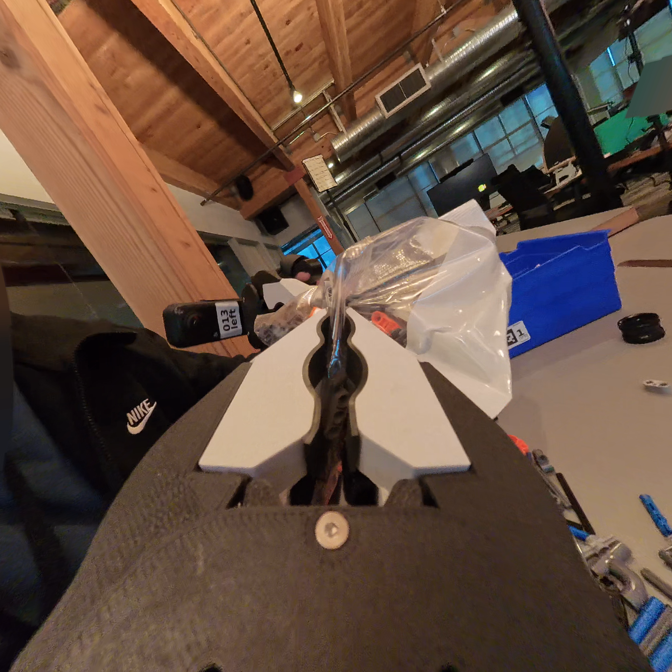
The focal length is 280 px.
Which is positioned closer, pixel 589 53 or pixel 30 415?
pixel 30 415

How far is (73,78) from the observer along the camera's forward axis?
2.027 feet

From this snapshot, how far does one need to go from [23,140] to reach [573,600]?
1.002 m

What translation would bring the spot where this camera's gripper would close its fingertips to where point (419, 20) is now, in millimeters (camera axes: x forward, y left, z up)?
(3526, -1089, 4102)

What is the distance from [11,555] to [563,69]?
1.270m

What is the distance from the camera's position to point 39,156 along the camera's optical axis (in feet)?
1.975

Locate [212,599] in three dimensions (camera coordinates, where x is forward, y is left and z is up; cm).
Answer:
(4.2, 1.8, -3.9)

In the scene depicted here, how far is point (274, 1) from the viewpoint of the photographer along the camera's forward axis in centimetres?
258.9

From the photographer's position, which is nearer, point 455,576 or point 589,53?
point 455,576

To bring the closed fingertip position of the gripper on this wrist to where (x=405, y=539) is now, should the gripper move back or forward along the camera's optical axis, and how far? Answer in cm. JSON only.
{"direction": "back", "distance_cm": 10.4}

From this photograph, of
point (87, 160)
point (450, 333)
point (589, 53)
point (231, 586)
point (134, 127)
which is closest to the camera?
point (231, 586)

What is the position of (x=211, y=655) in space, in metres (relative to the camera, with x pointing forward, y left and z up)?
(0.037, 0.016, -0.042)

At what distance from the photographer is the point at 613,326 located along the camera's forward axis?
337 mm

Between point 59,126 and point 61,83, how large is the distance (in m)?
0.084

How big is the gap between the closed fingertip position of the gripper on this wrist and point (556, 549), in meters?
0.121

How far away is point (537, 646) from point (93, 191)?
86.3cm

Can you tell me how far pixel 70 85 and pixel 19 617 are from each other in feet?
2.935

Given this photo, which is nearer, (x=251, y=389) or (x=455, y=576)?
(x=455, y=576)

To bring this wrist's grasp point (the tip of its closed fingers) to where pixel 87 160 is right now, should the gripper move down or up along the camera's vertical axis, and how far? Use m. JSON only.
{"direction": "up", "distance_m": 0.353}

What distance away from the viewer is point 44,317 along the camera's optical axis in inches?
12.59

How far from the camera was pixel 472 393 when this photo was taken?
0.447ft

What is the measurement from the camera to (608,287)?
347 millimetres

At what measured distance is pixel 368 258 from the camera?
0.487 ft

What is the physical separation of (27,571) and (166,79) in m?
3.835

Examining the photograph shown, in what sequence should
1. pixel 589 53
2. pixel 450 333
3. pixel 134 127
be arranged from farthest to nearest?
pixel 589 53, pixel 134 127, pixel 450 333

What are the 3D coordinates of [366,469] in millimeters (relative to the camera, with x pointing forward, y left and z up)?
(75, -8, -35)

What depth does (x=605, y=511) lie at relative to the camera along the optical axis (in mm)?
180
